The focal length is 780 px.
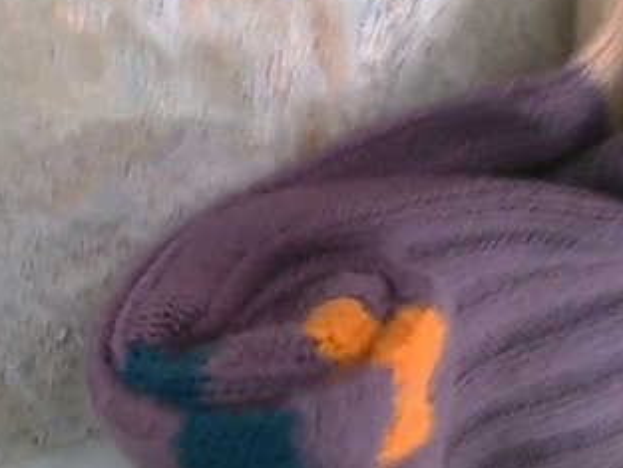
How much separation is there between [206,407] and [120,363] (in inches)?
0.51

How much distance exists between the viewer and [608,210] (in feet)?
0.37

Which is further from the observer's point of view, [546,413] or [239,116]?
[546,413]

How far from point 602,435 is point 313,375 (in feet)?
0.26

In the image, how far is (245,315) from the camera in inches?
3.65

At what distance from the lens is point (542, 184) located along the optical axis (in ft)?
0.36

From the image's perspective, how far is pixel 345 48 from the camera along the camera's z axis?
0.10 meters

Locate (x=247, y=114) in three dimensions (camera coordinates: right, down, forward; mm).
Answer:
(-8, -15, 99)

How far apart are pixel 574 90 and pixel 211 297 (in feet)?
0.19

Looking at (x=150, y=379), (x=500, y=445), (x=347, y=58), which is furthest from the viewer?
(x=500, y=445)

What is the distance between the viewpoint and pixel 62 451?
0.10 m

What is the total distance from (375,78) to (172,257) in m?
0.04

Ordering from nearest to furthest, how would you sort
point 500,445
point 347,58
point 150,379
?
1. point 150,379
2. point 347,58
3. point 500,445

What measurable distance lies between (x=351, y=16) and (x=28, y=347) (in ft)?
0.19

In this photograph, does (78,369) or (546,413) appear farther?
(546,413)

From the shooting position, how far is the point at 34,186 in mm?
88

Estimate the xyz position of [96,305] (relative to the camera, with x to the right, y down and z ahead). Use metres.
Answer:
(-0.027, 0.009, 0.097)

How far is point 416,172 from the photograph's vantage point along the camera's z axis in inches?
4.32

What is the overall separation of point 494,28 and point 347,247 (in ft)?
0.13

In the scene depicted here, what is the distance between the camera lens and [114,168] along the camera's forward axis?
9.2 cm

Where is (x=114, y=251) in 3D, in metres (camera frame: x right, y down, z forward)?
(-0.025, 0.002, 0.096)

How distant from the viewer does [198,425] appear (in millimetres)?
74

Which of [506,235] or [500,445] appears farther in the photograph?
[500,445]
